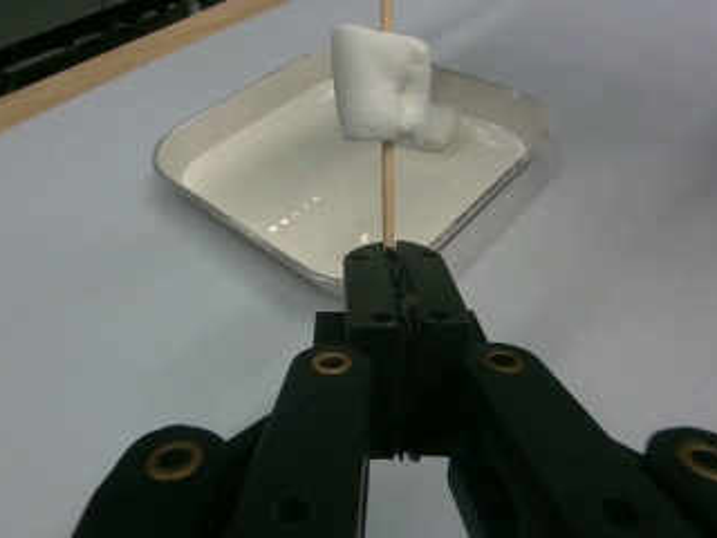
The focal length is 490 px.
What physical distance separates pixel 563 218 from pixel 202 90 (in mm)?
228

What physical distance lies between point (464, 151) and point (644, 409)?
0.14 m

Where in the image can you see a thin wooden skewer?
(386,191)

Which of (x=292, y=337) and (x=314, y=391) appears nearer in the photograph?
(x=314, y=391)

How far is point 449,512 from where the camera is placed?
0.452 ft

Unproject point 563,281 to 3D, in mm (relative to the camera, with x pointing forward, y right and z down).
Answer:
(190, 79, 5)

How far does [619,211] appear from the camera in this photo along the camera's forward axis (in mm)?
214

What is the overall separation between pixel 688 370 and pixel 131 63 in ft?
1.35

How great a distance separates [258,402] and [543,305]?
0.357 feet

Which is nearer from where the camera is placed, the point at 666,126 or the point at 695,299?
the point at 695,299

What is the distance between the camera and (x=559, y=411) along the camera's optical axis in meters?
0.06

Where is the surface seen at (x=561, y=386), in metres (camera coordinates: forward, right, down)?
(0.069, 0.028, 0.016)

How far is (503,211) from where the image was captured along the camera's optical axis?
0.711ft

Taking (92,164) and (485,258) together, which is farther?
(92,164)

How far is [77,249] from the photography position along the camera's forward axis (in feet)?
0.71

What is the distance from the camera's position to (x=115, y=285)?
200mm

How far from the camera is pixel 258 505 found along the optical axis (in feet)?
0.16

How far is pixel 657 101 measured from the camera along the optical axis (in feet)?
0.88

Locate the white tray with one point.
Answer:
(238,211)
